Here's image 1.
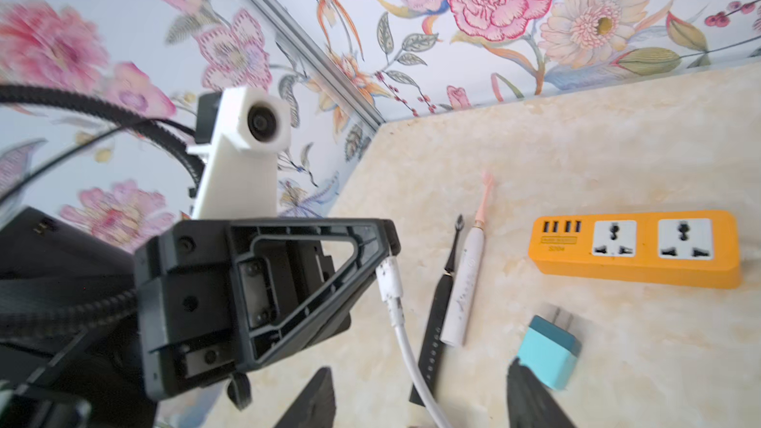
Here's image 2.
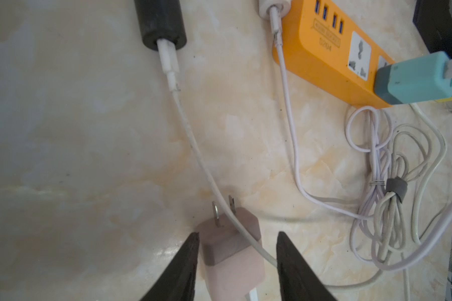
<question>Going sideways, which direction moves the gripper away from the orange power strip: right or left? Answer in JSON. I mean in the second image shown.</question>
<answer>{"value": "left"}</answer>
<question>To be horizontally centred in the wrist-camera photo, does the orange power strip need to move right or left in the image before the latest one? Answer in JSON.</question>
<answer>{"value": "left"}</answer>
